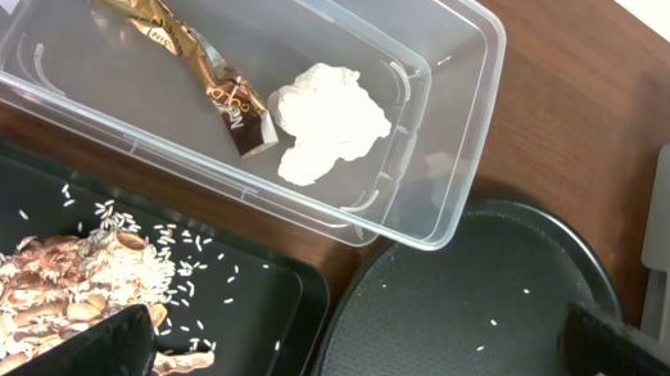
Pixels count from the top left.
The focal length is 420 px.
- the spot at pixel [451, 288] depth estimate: 39 centimetres.
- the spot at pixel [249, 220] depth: 34 centimetres.
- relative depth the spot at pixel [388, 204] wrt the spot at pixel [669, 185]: -12 centimetres.
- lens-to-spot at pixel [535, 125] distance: 45 centimetres.
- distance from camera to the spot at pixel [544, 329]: 42 centimetres.
